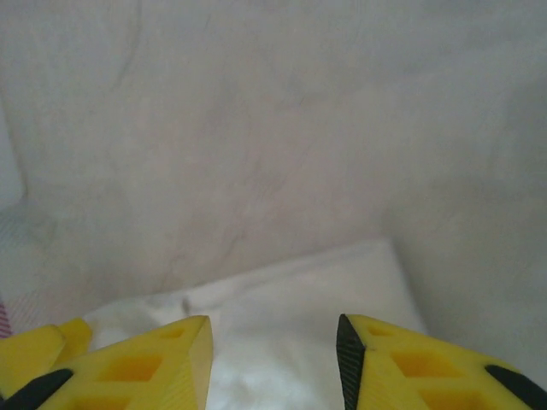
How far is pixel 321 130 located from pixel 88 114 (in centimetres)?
19.8

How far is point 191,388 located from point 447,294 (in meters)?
0.092

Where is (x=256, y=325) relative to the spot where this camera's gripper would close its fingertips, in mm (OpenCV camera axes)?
(-8, 29, 87)

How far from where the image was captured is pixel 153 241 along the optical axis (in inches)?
9.01

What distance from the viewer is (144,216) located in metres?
0.229

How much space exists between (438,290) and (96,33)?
251mm

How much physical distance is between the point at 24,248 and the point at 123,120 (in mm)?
310

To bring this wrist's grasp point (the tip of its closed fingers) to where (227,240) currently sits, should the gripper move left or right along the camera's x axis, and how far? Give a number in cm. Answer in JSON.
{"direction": "left", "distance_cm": 2.4}

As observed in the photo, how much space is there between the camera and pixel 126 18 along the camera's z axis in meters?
0.199

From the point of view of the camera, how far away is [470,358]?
6.6 centimetres

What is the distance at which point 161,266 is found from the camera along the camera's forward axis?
0.751 feet

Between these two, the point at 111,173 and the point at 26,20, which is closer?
the point at 111,173

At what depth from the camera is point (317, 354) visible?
0.159m

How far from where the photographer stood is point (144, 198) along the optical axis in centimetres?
22.4

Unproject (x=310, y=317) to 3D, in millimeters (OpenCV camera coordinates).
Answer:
(19, 52, 157)

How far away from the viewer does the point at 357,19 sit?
11.8 cm

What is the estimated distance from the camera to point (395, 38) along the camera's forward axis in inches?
4.39

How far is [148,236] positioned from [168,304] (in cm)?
4.9

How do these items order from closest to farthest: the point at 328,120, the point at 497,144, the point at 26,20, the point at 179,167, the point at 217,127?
the point at 497,144 → the point at 328,120 → the point at 217,127 → the point at 179,167 → the point at 26,20

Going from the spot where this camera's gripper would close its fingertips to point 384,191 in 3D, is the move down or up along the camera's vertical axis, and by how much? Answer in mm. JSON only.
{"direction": "up", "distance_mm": 40}

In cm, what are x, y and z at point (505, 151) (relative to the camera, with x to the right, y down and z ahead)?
(7.0, -1.6, 9.9)

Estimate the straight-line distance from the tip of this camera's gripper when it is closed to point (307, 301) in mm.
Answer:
67

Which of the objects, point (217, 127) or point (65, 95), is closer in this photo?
point (217, 127)

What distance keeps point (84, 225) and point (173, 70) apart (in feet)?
0.597

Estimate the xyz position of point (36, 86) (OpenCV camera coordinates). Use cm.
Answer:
(-21.0, -10.8, 29.9)

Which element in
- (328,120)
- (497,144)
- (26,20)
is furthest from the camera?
(26,20)

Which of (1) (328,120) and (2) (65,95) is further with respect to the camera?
(2) (65,95)
